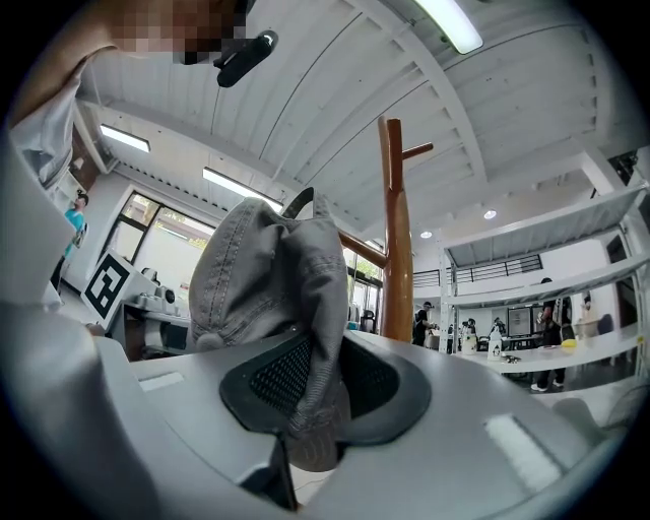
range to the surface at 302,153 = 1.6 m.
the surface at 358,280 depth (from camera) = 4.9 m.
depth to the surface at 251,193 = 1.9 m.
the surface at 368,141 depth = 1.3 m.
